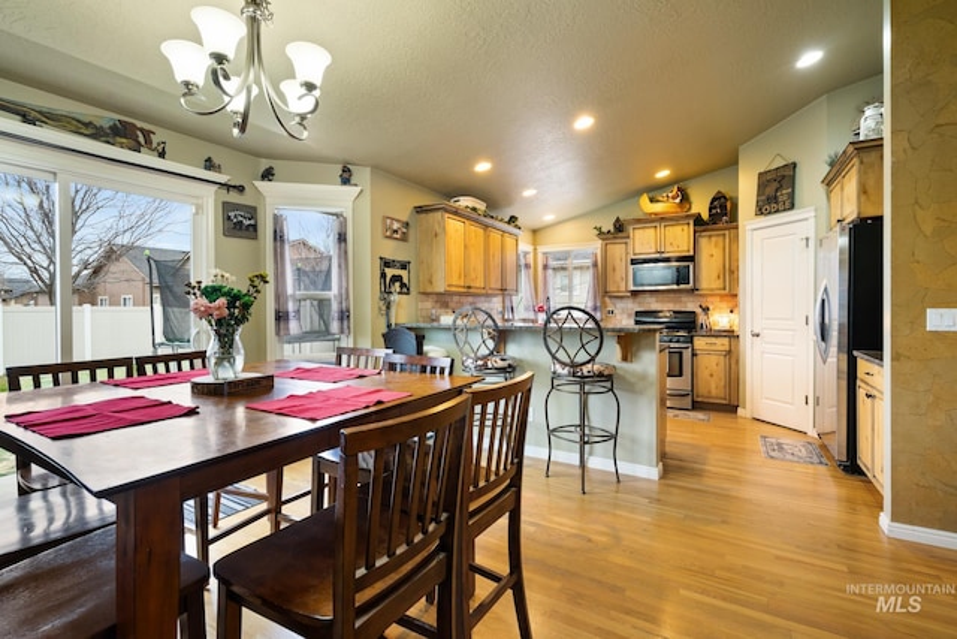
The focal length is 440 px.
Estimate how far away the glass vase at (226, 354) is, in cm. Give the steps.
Edges: (215, 329), (215, 379)
Physical span ≈ 19.2 cm
Span in pixels = 379 - 329 = 50 px
Depth = focal length * physical span / span in pixels = 440 * 19.2 / 50 = 169.0 cm
